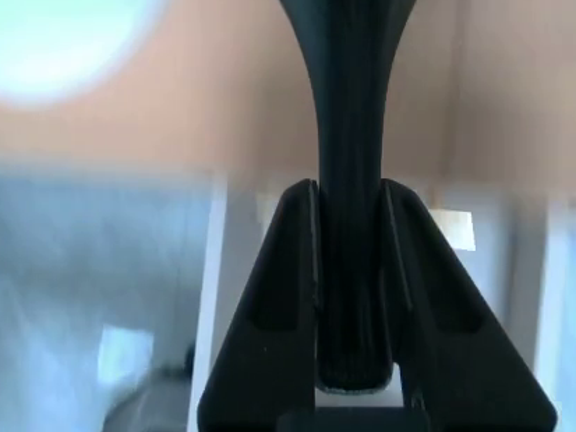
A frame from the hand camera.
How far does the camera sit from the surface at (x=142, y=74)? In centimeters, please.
22.0

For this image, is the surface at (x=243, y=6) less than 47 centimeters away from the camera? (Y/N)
Y.

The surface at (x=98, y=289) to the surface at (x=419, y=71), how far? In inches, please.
43.8

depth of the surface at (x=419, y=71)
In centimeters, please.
19.5

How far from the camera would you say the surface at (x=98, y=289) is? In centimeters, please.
114.9

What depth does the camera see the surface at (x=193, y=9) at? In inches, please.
8.4

